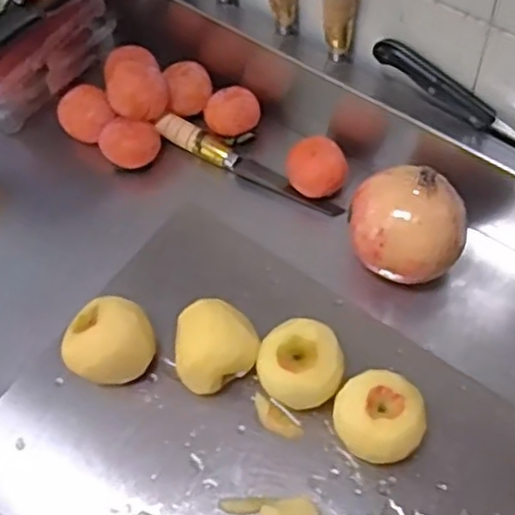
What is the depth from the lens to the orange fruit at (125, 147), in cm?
65.8
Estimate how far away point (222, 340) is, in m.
0.514
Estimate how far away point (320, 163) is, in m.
0.608
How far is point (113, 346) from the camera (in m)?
0.518
